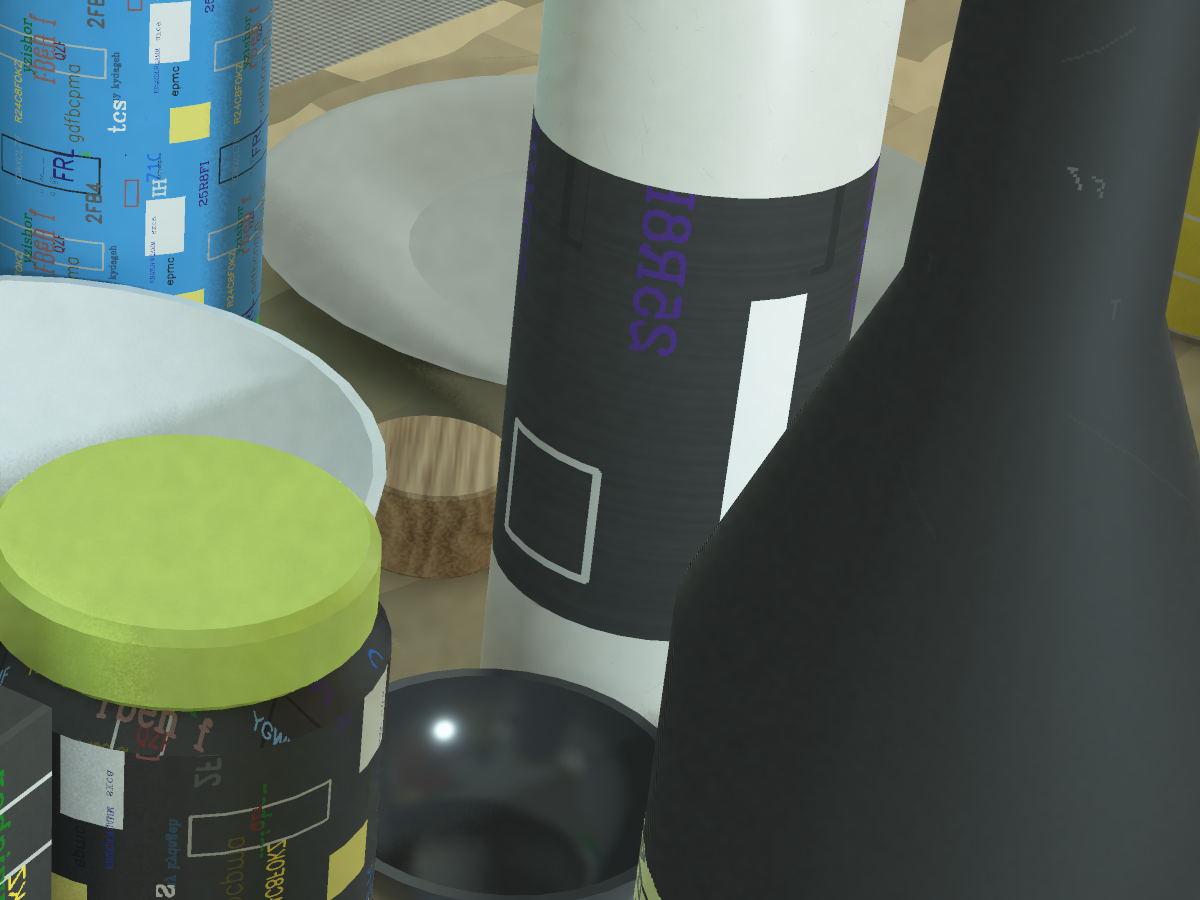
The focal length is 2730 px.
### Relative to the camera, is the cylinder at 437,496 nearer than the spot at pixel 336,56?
yes

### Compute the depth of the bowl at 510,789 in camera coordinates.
61.6 cm

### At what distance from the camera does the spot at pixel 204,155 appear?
68.0 cm

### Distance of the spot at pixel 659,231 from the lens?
56.6 cm

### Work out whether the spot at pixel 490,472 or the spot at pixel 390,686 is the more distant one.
the spot at pixel 490,472

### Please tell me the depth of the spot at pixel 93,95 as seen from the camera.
66.2 cm

